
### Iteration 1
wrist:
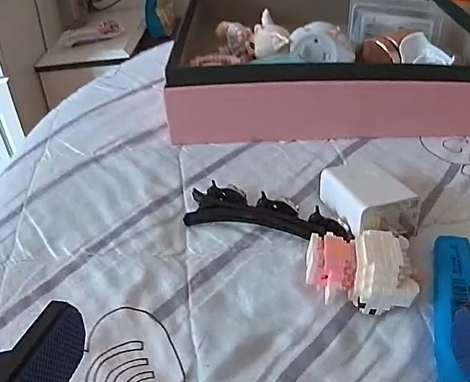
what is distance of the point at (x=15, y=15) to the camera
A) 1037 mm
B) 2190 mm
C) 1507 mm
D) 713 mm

A) 1037 mm

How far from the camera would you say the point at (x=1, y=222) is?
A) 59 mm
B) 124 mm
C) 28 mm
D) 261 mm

D) 261 mm

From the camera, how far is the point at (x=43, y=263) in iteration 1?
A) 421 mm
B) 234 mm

B) 234 mm

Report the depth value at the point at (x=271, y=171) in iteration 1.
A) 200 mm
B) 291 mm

B) 291 mm


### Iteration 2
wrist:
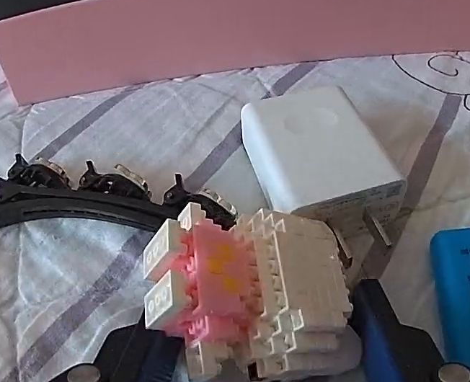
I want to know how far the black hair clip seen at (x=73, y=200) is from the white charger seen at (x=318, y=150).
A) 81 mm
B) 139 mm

A) 81 mm

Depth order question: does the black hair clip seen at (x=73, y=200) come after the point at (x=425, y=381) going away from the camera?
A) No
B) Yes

B) Yes


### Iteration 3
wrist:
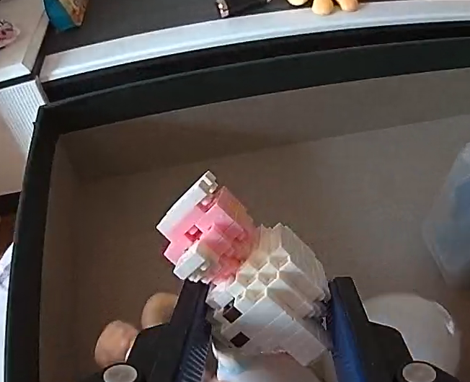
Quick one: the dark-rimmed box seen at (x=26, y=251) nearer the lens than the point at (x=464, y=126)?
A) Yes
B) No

A) Yes

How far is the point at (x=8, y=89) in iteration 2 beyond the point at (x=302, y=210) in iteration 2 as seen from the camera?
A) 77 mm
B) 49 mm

A) 77 mm

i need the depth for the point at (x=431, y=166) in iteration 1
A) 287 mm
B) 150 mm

A) 287 mm

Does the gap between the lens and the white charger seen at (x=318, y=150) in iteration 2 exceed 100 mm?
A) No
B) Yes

B) Yes

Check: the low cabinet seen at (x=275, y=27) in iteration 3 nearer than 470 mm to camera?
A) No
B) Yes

A) No

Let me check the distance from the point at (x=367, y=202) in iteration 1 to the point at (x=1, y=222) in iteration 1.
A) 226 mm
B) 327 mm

A) 226 mm

